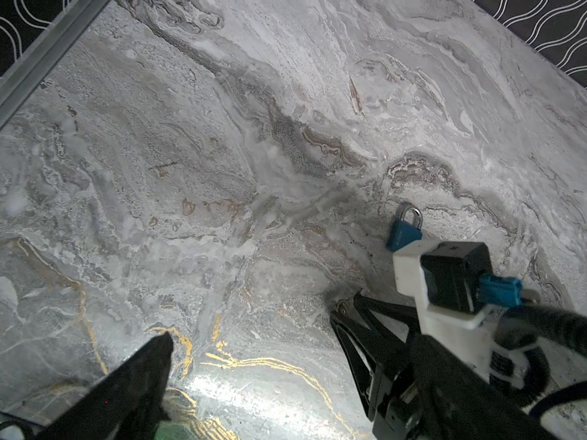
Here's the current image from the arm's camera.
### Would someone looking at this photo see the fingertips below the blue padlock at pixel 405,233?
Yes.

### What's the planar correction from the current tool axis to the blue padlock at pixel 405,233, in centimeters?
In the gripper's frame, pointing the fingers straight at the blue padlock at pixel 405,233 calls for a shift of 14 cm right and 7 cm down.

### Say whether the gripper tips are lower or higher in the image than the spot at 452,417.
In the image, the gripper tips appear higher than the spot at 452,417.

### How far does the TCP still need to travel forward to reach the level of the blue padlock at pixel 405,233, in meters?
Estimated 0.19 m.

